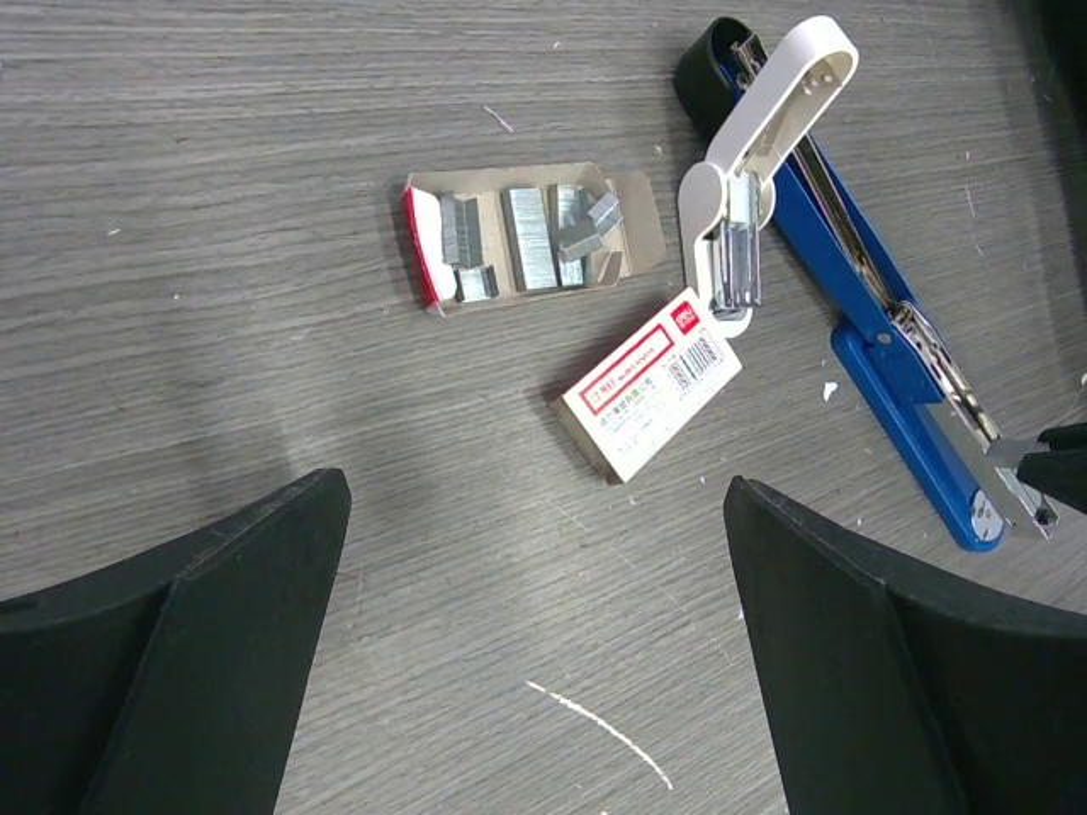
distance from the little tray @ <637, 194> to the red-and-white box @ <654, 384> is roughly 69mm
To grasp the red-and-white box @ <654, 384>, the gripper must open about 37mm.
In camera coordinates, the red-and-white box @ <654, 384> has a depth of 235mm.
